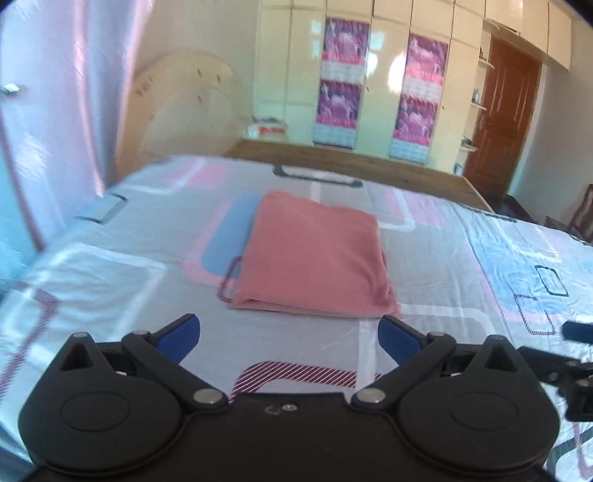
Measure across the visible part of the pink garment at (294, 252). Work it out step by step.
True span ≈ 22.9 cm
Edge pixels: (246, 248), (384, 261)
Span in pixels = √((384 - 246)² + (261 - 248)²) = 139 px
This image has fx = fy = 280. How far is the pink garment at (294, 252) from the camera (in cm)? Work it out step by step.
Distance from the camera = focal length × true span / span in pixels = 280 × 22.9 / 139 = 46.1 cm
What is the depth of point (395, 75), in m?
1.99
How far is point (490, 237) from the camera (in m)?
0.59
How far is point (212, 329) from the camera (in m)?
0.36
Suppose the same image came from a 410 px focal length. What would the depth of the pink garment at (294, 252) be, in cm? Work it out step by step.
Distance from the camera = focal length × true span / span in pixels = 410 × 22.9 / 139 = 67.5 cm
